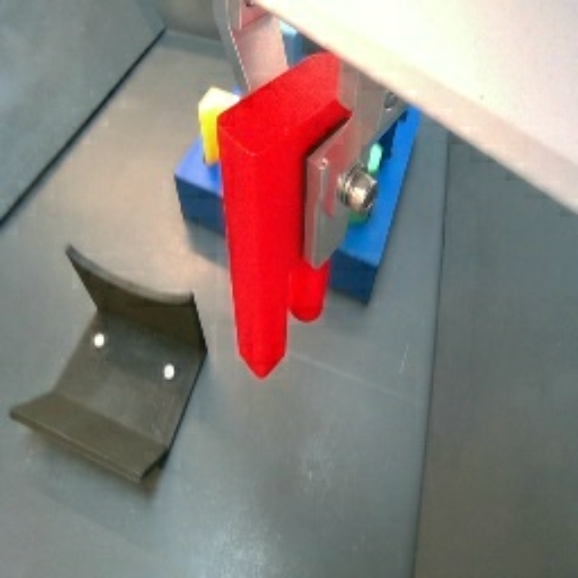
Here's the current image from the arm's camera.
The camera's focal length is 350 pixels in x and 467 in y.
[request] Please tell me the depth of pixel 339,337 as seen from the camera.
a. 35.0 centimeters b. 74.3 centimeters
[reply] a.
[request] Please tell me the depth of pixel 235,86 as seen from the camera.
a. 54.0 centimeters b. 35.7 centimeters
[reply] a.
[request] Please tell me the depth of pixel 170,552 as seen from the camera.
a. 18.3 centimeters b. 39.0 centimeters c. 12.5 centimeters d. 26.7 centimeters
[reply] d.
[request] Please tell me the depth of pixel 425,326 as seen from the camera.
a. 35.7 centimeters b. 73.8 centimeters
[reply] a.
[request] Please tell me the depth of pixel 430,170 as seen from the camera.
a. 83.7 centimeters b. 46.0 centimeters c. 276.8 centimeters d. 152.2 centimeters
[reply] b.
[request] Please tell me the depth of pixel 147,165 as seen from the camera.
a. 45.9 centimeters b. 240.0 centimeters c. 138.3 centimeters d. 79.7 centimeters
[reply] a.
